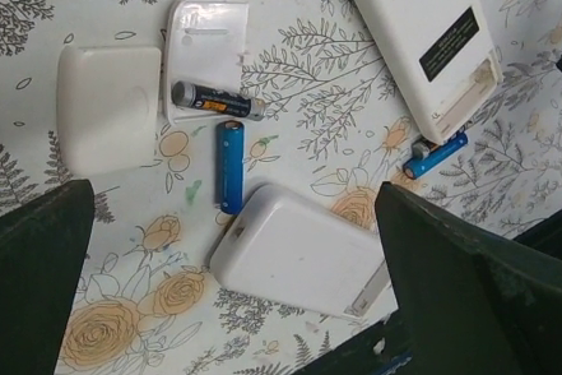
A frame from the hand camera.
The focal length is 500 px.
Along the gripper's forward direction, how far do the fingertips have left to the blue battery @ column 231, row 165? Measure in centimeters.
approx. 4.6 centimeters
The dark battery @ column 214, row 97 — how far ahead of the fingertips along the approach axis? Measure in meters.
approx. 0.053 meters
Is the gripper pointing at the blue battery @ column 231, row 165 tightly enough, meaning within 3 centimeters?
no
